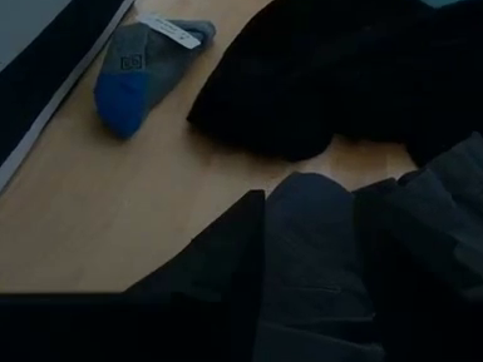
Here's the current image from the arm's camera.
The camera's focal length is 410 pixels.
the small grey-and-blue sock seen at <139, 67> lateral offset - left by 10.7 centimetres
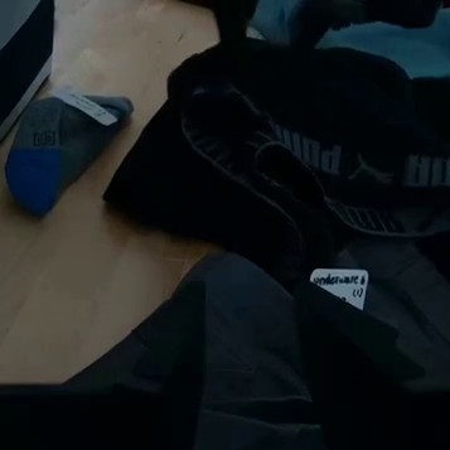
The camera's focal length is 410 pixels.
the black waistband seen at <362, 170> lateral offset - right by 9.8 centimetres
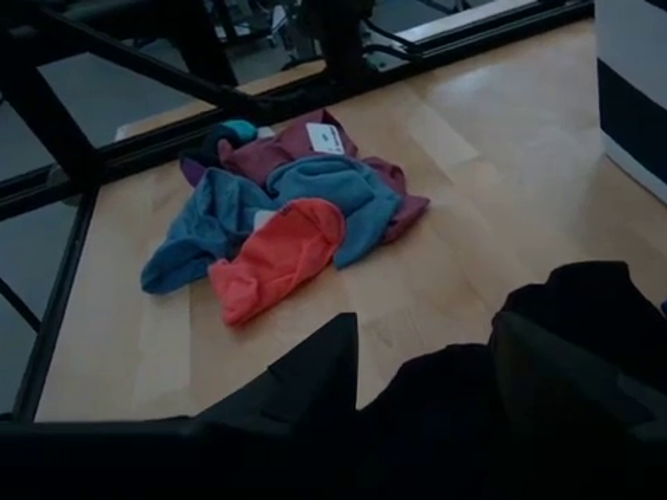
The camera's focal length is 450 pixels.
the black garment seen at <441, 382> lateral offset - right by 2.3 centimetres
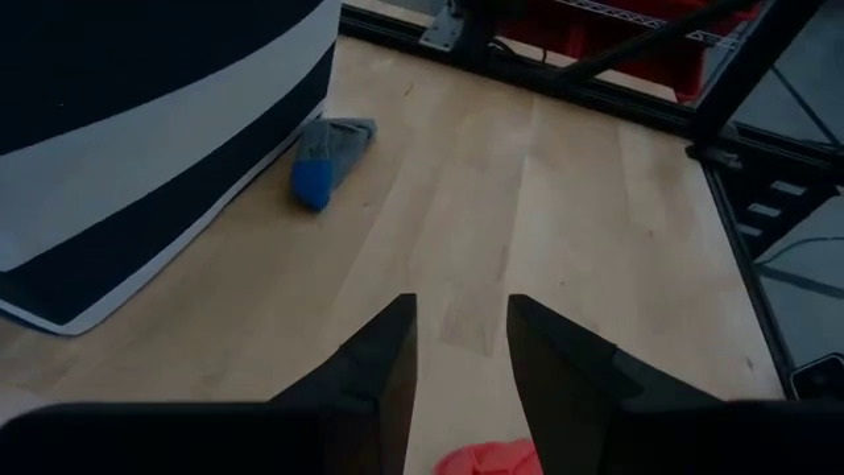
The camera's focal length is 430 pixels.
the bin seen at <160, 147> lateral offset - left by 17.0 centimetres
